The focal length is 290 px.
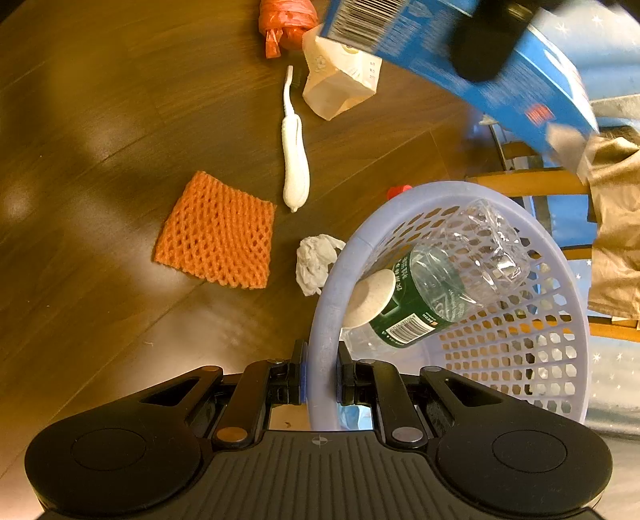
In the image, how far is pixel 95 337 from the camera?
19.3cm

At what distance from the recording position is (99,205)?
7.54 inches

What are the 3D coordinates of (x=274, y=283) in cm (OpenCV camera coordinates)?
(-4.1, 0.7, 29.3)

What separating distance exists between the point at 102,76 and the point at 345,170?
290 millimetres

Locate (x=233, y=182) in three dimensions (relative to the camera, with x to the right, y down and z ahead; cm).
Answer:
(-7.7, -8.7, 26.2)

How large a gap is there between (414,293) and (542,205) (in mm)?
893

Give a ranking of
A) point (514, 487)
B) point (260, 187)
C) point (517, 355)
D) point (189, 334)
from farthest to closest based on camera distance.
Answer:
point (260, 187)
point (189, 334)
point (517, 355)
point (514, 487)

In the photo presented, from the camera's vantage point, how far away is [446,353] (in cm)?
26.1

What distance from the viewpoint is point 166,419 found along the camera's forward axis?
0.179 ft

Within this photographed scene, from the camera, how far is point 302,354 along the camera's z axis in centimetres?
11.7

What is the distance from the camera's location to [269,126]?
11.00 inches

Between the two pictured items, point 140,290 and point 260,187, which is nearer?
point 140,290

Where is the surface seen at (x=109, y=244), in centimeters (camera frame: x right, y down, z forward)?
(-16.7, -2.6, 19.9)

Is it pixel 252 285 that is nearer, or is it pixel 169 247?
pixel 169 247

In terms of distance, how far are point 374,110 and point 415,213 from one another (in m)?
0.302

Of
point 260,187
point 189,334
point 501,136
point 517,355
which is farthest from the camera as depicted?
point 501,136

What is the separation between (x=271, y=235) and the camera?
0.289m

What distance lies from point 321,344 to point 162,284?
172mm

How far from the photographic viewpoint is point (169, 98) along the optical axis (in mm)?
216

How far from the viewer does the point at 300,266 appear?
0.287 meters

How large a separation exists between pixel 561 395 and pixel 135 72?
452 millimetres

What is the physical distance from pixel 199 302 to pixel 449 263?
203 mm

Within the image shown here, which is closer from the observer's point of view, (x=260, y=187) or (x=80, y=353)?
(x=80, y=353)
